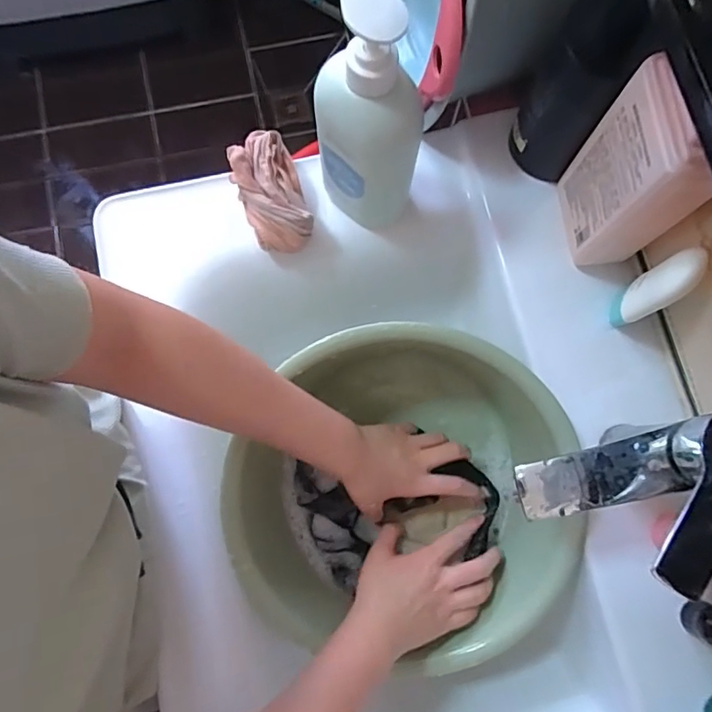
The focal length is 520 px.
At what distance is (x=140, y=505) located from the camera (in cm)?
42.5

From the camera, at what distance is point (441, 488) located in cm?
48.9

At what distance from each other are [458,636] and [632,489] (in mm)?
222

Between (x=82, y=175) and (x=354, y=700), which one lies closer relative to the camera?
(x=354, y=700)

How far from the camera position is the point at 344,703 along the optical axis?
373 millimetres

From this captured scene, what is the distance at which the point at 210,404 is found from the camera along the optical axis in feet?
1.19

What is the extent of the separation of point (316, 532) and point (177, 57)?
5.247 ft

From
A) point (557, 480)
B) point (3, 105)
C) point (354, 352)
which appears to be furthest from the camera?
point (3, 105)

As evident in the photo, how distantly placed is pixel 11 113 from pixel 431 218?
5.180ft

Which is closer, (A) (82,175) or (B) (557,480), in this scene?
(B) (557,480)

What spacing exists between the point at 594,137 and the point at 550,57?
0.255 ft

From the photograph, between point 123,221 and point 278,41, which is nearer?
point 123,221

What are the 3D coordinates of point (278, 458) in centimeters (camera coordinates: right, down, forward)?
(-8.5, 11.3, 57.4)

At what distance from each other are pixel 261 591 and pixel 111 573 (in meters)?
0.17

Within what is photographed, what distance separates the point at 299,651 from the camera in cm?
45.7

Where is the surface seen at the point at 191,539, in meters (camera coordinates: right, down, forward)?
(-0.143, 0.159, 0.454)

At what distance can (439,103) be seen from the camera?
1.477ft

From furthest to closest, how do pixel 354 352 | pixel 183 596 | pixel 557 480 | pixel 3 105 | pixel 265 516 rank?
pixel 3 105
pixel 265 516
pixel 354 352
pixel 183 596
pixel 557 480

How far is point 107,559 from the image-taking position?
0.33 m

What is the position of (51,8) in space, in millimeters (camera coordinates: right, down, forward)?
(-809, -924, 1378)

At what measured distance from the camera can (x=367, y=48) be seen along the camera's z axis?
330mm

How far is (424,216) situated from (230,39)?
4.609ft

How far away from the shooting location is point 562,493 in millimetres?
347
